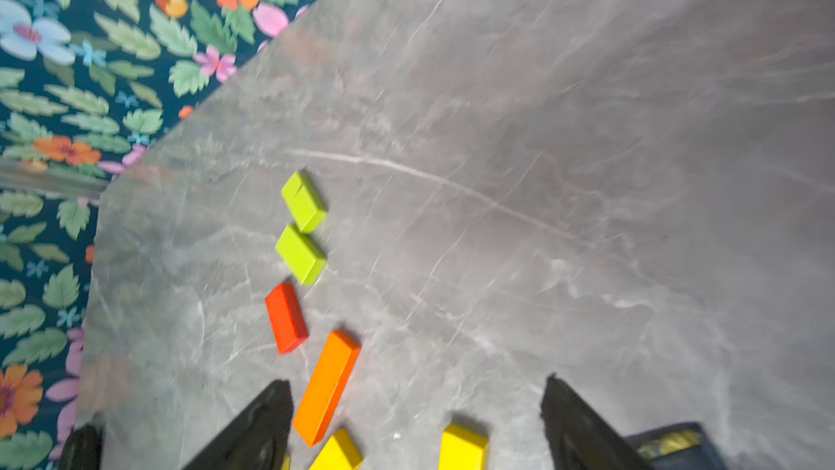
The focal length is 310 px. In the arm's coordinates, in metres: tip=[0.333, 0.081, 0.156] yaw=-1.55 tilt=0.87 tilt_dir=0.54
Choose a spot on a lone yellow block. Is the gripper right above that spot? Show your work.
Lone yellow block: at (459, 460)
Spot straight below the gripper: (511, 351)
Gap right in the image ≈ -0.037 m
Gap up in the image ≈ -0.065 m
Image right, in the arm's axes = (cos(yaw), sin(yaw)) = (cos(-1.55), sin(-1.55)) = (0.021, -1.000)
Image up, in the arm's axes = (-sin(yaw), cos(yaw)) = (1.000, 0.021)
Move = gap right × image right + gap up × image up = -0.037 × (0.021, -1.000) + (-0.065) × (1.000, 0.021) = (-0.066, 0.036) m
New position = tip + move = (0.333, 0.081) + (-0.066, 0.036) = (0.267, 0.117) m
Length of the move = √((-0.066)² + 0.036²) = 0.075 m
Lined up (within 0.02 m)? 0.075 ≥ 0.02, so no
